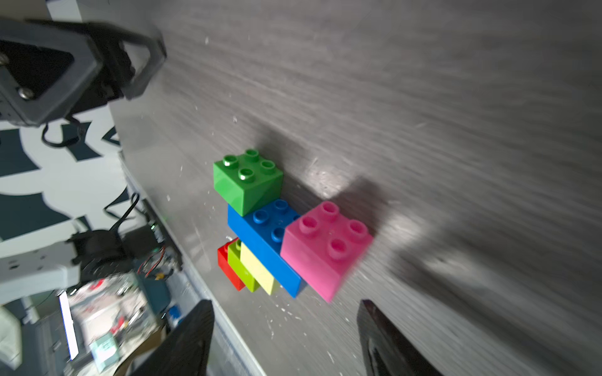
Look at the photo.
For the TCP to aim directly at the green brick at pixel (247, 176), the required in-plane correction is 1.0 in to the left and 1.6 in up.
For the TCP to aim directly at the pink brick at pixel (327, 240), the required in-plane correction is 0.6 in to the right and 1.0 in up.
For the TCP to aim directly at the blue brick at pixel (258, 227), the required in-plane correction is 0.8 in to the left and 0.5 in up.
